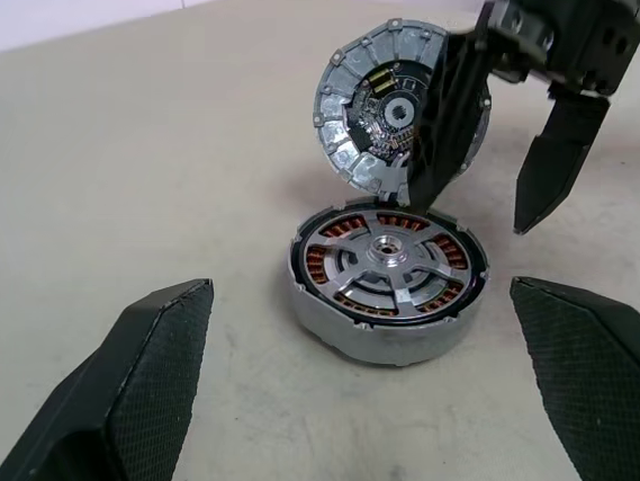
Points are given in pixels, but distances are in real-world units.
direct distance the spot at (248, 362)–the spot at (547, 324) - 5in
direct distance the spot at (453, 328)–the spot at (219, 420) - 4in
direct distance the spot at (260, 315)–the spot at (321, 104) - 5in
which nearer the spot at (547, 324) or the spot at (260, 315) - the spot at (547, 324)
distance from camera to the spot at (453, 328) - 7in
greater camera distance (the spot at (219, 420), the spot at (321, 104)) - the spot at (321, 104)
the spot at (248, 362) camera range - 7in
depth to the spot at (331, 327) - 7in
